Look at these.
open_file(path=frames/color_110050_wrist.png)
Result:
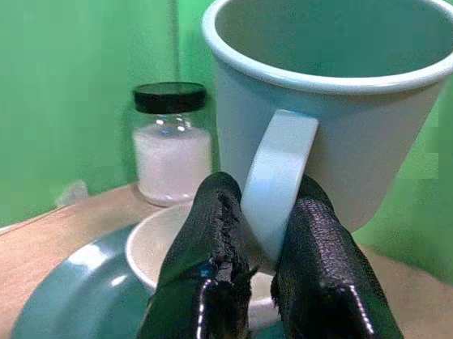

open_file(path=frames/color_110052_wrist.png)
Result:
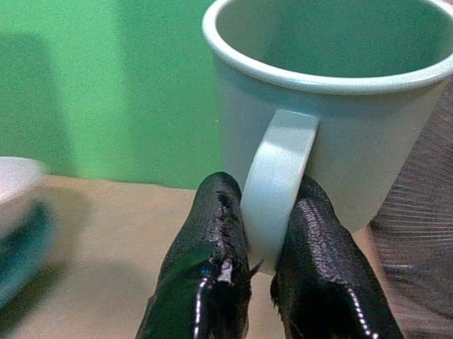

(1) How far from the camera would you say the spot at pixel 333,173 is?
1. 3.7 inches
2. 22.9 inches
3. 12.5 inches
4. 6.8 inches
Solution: 1. 3.7 inches
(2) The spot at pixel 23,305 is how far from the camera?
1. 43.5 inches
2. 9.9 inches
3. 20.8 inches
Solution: 2. 9.9 inches
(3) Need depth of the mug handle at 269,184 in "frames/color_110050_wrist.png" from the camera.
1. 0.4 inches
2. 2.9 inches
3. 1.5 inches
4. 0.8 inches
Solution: 2. 2.9 inches
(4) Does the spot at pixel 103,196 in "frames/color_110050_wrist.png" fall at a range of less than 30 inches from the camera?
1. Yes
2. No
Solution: 1. Yes
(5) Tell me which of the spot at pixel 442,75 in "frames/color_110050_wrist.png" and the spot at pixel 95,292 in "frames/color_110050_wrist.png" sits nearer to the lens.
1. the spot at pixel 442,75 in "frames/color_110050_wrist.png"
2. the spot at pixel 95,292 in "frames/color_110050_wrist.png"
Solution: 1. the spot at pixel 442,75 in "frames/color_110050_wrist.png"
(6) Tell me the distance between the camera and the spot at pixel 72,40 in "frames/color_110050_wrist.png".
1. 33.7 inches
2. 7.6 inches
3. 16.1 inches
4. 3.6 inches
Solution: 3. 16.1 inches
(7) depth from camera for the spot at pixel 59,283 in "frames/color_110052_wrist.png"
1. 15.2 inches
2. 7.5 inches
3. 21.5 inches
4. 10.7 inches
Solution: 4. 10.7 inches
